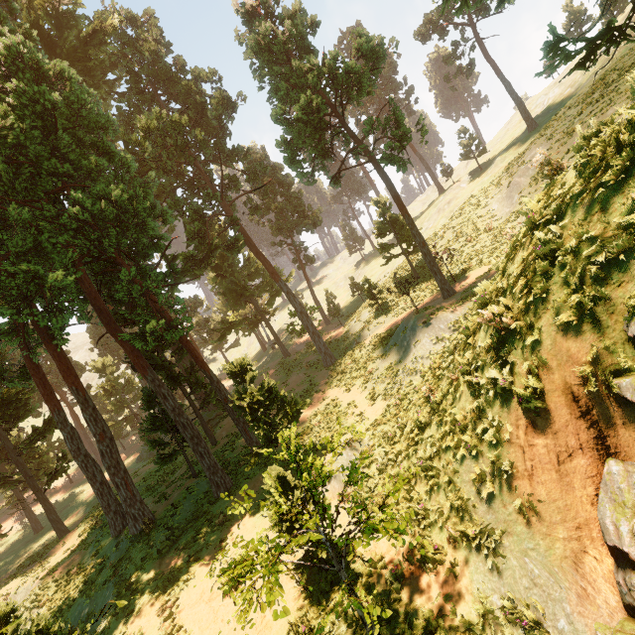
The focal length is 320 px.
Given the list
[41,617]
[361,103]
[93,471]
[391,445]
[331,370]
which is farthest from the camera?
[331,370]

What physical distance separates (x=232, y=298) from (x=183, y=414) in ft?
63.1

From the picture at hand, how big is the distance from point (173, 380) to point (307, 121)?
1908cm

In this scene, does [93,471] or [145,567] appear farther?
[93,471]

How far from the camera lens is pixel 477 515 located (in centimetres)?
752

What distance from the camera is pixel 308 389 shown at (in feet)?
84.9

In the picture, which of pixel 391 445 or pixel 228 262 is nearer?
pixel 391 445

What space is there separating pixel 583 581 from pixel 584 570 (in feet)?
0.60

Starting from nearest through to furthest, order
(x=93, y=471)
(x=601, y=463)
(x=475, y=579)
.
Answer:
(x=601, y=463) < (x=475, y=579) < (x=93, y=471)

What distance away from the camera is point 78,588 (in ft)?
52.9

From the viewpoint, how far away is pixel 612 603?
15.9 ft

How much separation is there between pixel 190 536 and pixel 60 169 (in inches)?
719

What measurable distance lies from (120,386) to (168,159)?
33.1 m

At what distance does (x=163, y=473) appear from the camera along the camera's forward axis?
2598cm

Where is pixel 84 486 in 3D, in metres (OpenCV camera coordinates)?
(-30.34, 22.06, 41.41)

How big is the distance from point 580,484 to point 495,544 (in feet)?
8.47

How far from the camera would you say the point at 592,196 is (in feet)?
17.0

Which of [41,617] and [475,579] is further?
[41,617]

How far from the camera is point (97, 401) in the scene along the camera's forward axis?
5256 centimetres

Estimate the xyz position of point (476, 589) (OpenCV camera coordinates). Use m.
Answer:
(3.41, 5.83, 6.80)

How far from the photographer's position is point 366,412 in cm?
1700

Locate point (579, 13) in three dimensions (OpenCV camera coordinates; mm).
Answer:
(41896, -48549, 50688)

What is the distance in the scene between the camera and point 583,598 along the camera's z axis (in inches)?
204
